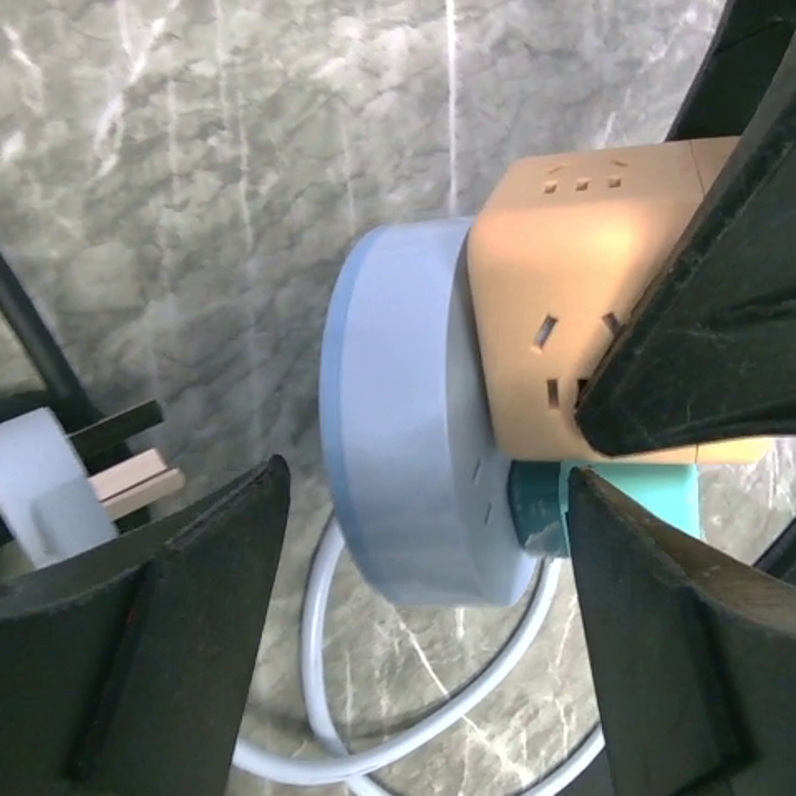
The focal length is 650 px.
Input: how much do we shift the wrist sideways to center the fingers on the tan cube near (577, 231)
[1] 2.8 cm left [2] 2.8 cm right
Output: 2
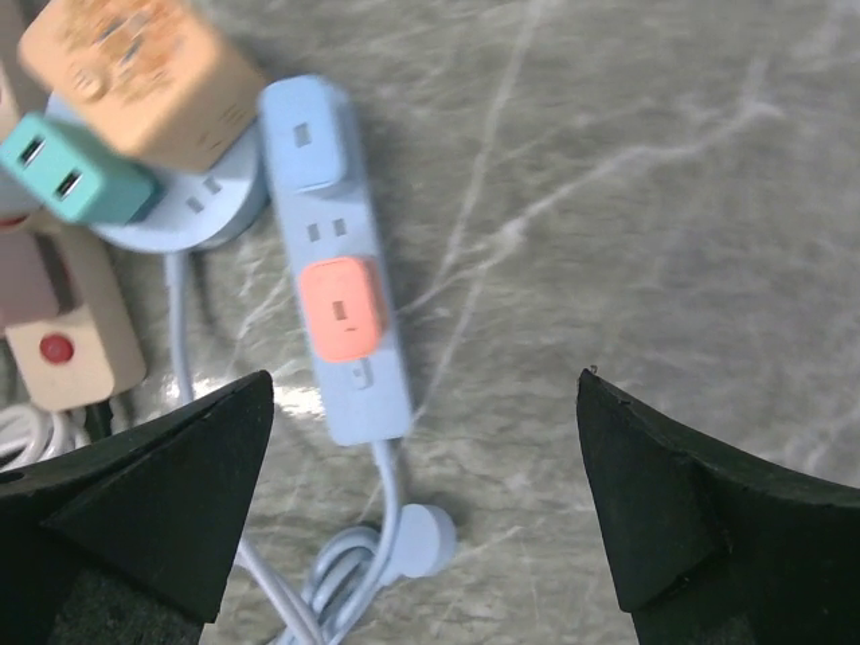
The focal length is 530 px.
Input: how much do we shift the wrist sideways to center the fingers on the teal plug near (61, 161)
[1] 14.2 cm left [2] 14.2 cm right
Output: 1
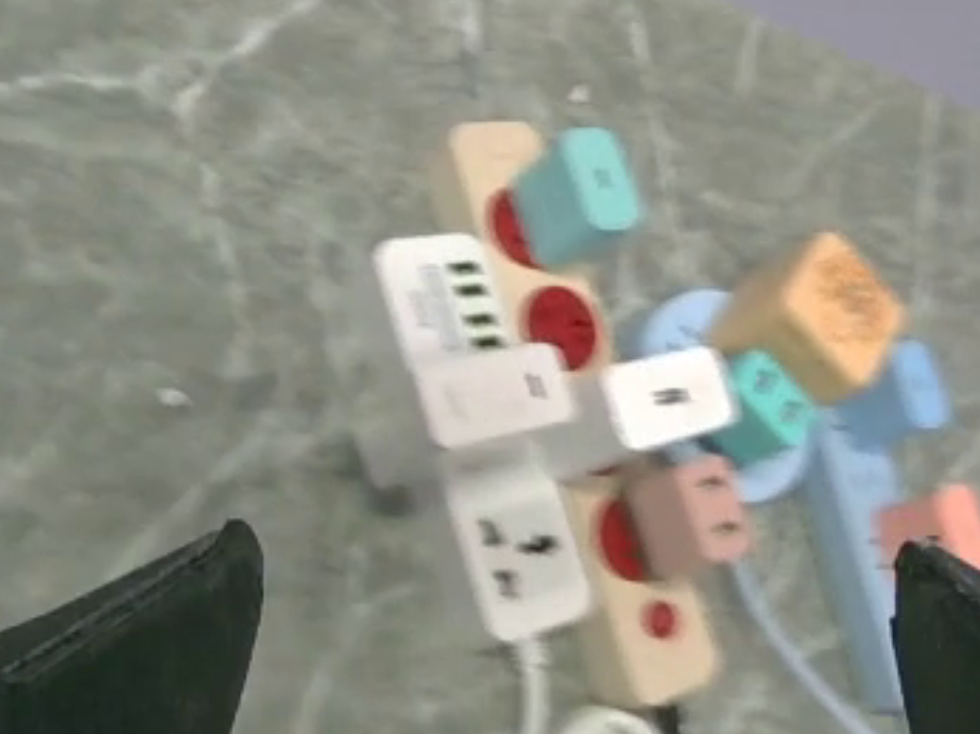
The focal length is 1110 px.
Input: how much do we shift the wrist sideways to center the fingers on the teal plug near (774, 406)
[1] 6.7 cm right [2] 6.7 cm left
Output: 1
